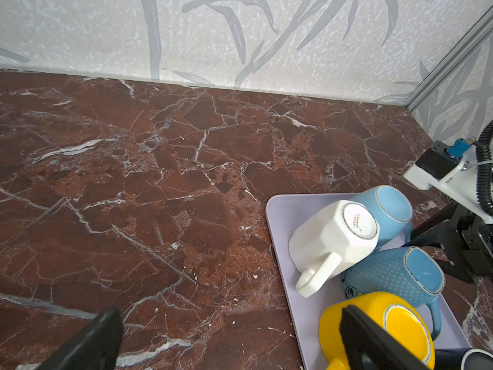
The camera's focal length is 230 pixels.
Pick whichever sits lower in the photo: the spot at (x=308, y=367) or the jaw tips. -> In the photo, the spot at (x=308, y=367) appears lower than the jaw tips.
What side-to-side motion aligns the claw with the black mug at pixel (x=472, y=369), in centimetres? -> 24.2 cm right, approximately.
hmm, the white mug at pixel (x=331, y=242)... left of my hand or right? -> Right!
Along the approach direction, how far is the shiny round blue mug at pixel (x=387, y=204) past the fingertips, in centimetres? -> Roughly 20.8 cm ahead of the tips.
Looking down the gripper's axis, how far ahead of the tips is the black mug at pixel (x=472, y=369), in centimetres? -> That'd be 6.2 cm.
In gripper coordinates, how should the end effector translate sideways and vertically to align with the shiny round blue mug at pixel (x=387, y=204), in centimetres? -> It's 22.1 cm right and 6.9 cm down.
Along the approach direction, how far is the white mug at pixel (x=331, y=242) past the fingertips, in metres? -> Approx. 0.158 m.
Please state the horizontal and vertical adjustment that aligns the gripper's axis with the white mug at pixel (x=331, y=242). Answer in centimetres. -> The gripper should go 12.6 cm right and 9.0 cm down.
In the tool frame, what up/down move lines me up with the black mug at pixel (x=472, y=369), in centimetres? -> The TCP, moving up or down in the gripper frame to center on the black mug at pixel (x=472, y=369), needs to go 16.2 cm down.
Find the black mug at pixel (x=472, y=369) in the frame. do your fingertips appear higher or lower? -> In the frame, the fingertips appear higher than the black mug at pixel (x=472, y=369).
